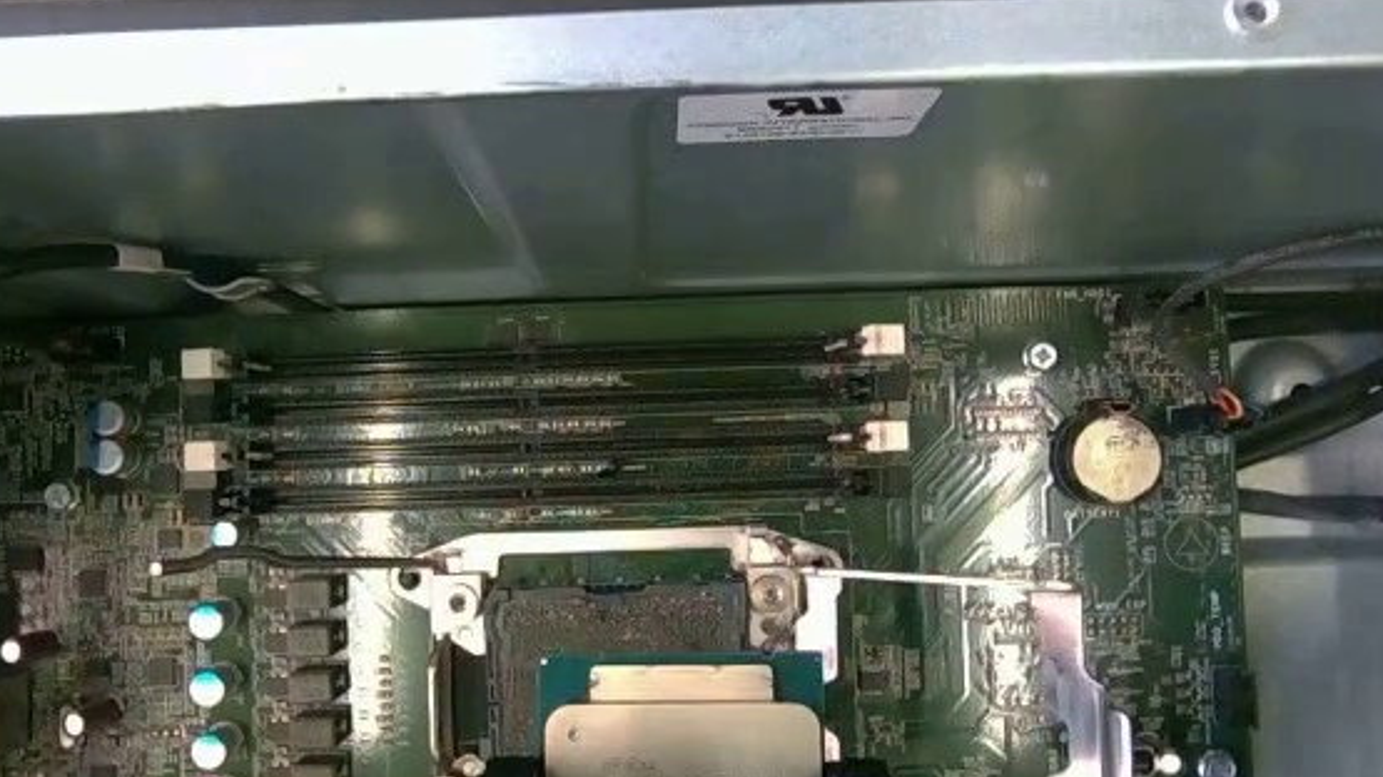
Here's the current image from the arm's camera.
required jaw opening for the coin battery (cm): 2.4
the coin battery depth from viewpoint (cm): 22.0
